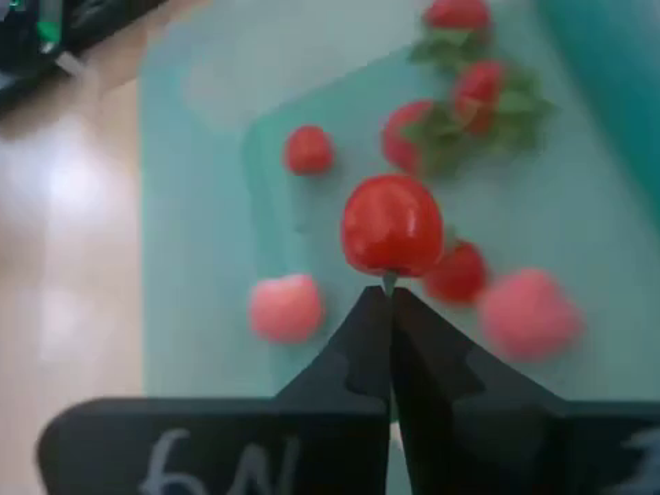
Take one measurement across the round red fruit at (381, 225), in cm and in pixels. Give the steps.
Real span ≈ 2.3 cm
Edge pixels: (341, 225), (443, 225)
Span in pixels = 443 - 341 = 102 px
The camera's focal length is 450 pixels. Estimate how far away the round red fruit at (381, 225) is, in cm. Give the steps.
Distance = focal length · real span / span in pixels = 450 · 2.3 / 102 = 10.1 cm
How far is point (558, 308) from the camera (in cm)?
14.9
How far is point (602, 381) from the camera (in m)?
0.153
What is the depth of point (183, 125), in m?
0.285
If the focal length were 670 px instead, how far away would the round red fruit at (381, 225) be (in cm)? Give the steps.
Distance = focal length · real span / span in pixels = 670 · 2.3 / 102 = 15.1 cm
